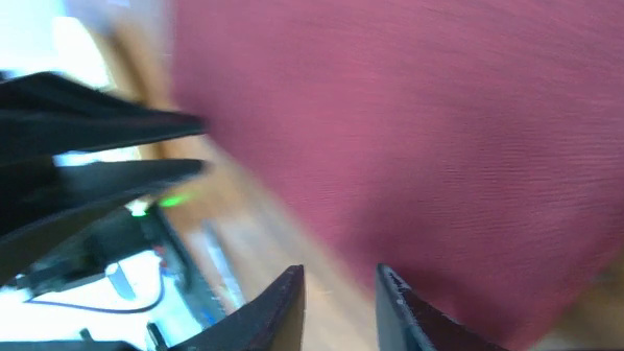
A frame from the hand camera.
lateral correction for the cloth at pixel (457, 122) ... Right
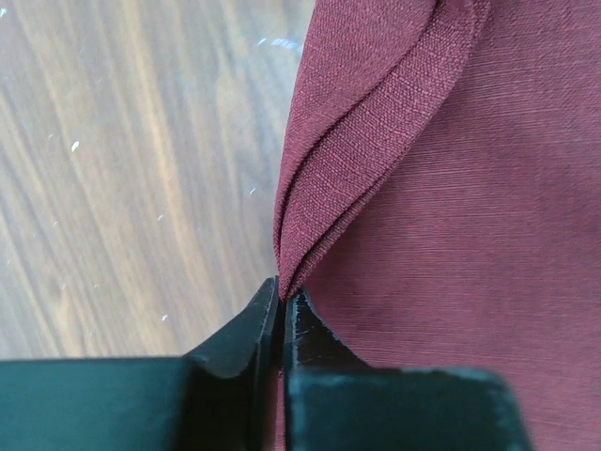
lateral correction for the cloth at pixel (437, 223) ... Right
